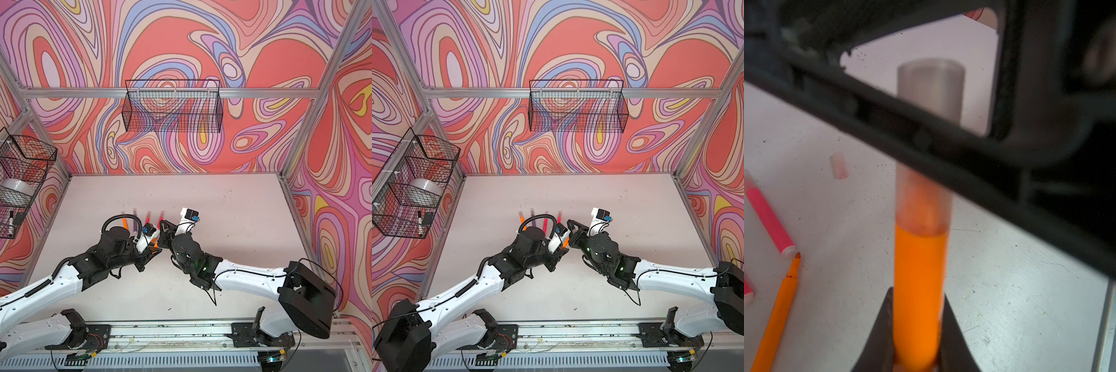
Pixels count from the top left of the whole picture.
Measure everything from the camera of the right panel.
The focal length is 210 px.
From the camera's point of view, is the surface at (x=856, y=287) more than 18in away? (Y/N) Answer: N
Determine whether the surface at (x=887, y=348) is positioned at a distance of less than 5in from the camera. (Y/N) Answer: Y
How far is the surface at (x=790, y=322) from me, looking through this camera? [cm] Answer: The surface at (x=790, y=322) has a depth from the camera of 20.2cm.
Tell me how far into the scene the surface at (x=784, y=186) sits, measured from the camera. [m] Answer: Seen from the camera, the surface at (x=784, y=186) lies at a depth of 0.265m.
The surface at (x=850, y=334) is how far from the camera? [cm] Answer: Measured from the camera, the surface at (x=850, y=334) is 20.7cm away.
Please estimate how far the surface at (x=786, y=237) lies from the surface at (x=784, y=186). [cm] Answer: Straight-line distance, the surface at (x=786, y=237) to the surface at (x=784, y=186): 7.3cm.
